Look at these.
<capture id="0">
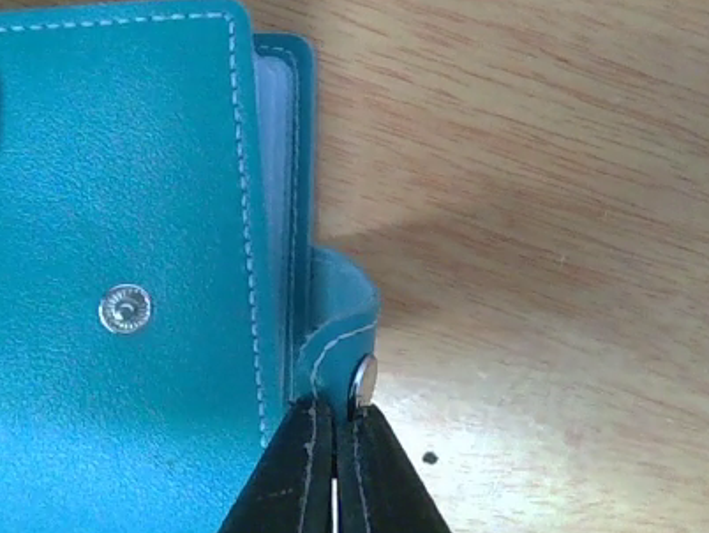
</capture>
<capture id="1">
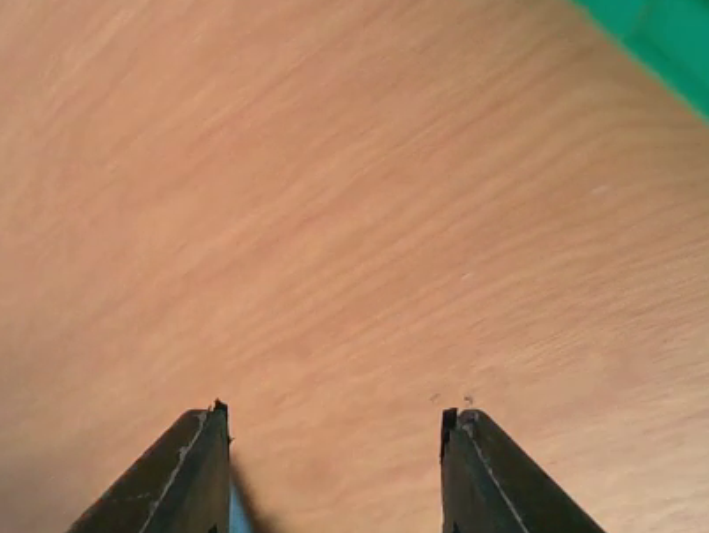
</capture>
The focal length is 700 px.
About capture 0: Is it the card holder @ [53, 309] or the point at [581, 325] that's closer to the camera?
card holder @ [53, 309]
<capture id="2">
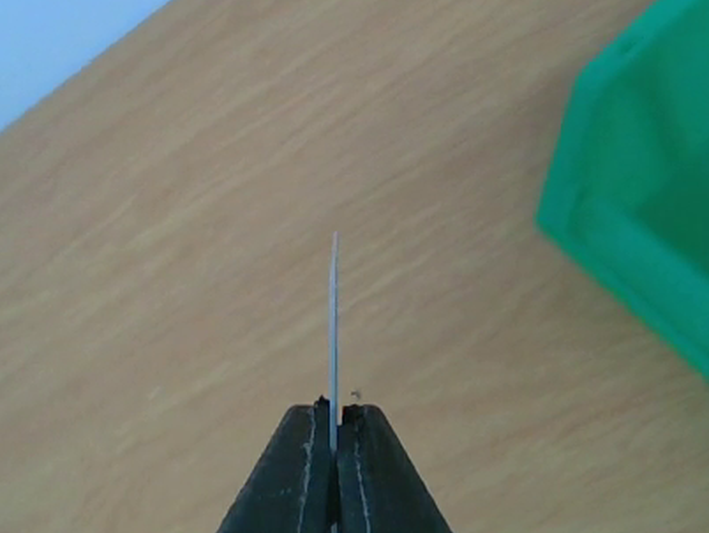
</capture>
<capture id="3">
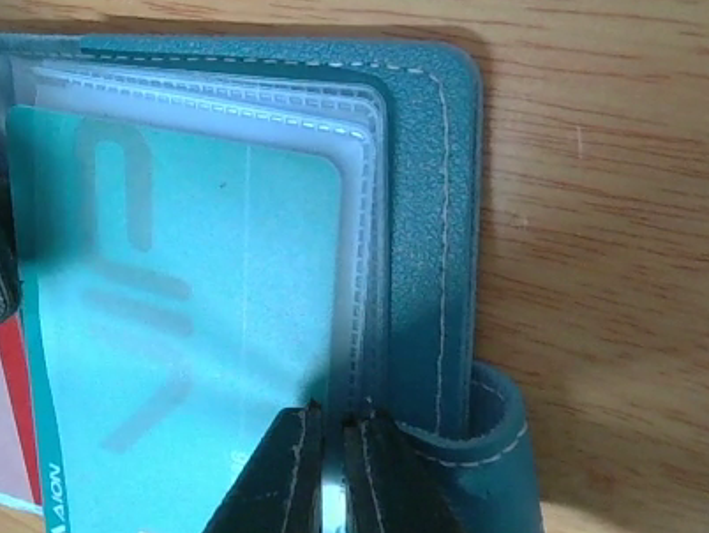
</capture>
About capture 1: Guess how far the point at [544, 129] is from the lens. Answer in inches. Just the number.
9.5
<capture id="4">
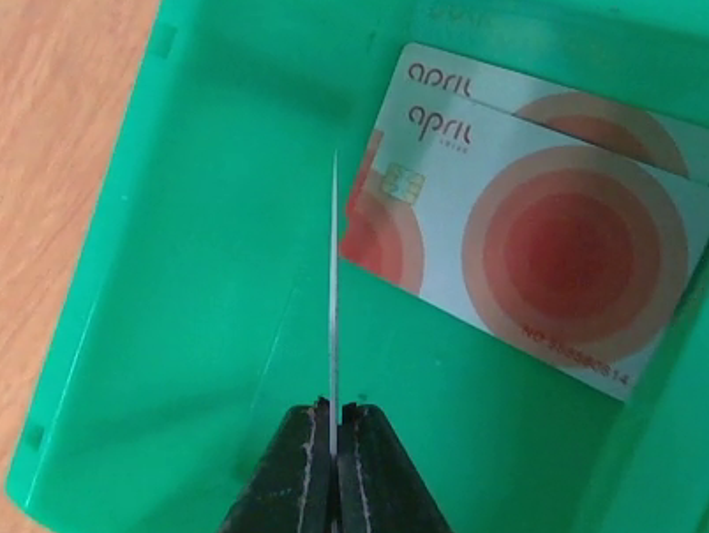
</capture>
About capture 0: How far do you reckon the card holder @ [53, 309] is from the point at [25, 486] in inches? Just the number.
1.2
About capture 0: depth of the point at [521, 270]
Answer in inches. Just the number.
5.4
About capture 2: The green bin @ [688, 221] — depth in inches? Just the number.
10.3
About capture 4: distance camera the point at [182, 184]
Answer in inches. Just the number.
5.8
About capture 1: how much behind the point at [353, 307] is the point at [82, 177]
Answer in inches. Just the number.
3.5
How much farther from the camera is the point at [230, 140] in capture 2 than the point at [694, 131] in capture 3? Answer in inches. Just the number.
13.6
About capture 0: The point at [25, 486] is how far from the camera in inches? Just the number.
4.7
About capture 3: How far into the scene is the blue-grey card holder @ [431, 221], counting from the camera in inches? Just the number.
3.3
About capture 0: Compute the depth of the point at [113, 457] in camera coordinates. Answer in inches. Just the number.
4.7
